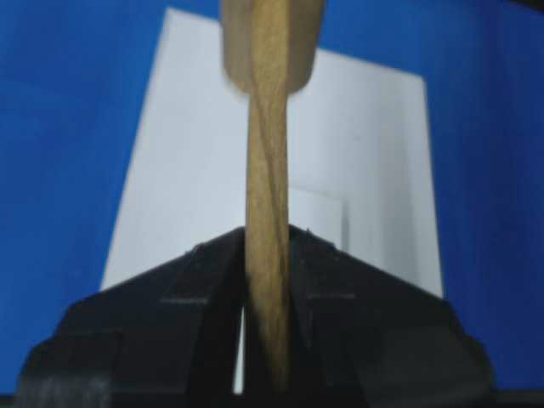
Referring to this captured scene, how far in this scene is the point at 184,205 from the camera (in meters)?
0.346

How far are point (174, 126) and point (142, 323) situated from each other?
31.0 centimetres

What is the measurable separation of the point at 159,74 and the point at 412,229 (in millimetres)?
207

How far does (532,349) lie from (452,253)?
8.1cm

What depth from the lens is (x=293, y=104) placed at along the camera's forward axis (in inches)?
15.91

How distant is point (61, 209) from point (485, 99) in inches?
13.62

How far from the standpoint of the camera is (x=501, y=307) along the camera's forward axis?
14.86 inches

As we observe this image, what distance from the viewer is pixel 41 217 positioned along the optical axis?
32.2 cm

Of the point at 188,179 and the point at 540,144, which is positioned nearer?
the point at 188,179

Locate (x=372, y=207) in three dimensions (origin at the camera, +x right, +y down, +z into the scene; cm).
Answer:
(7.2, -0.3, 38.2)

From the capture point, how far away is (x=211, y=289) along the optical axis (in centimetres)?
8.4

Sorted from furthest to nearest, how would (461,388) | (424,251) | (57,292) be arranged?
(424,251) → (57,292) → (461,388)

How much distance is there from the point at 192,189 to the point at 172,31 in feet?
0.432

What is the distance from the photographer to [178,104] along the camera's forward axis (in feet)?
1.243

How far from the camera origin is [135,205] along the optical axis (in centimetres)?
33.7

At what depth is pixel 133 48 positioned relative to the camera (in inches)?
15.51

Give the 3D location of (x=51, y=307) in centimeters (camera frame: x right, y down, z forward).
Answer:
(-11.8, 5.2, 30.1)

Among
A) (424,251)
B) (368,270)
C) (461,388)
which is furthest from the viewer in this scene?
(424,251)

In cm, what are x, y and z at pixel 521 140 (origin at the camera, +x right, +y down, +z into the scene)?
(20.8, -5.9, 45.3)

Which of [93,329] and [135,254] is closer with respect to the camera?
[93,329]

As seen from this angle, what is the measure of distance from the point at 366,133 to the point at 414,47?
0.111 m

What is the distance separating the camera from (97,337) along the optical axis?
68 millimetres

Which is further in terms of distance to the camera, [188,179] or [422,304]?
[188,179]
